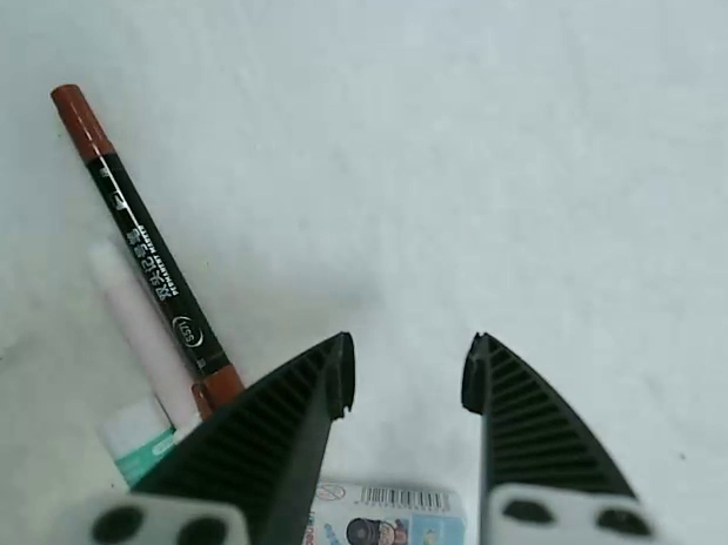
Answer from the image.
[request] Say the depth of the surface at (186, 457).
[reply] Its depth is about 9.2 centimeters.
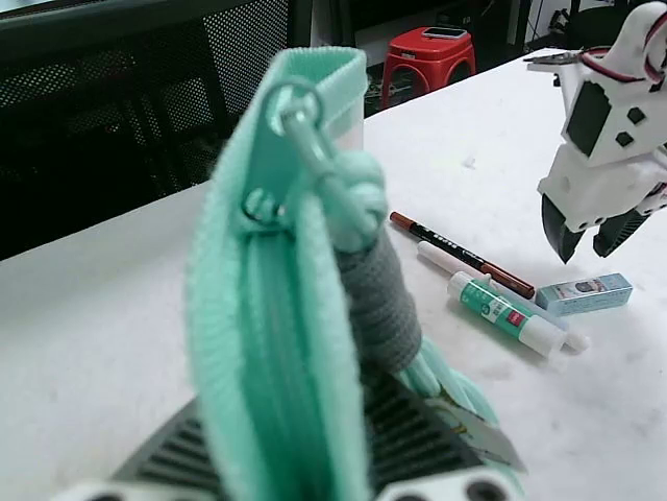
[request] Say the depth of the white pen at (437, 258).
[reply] Its depth is about 39.2 centimeters.
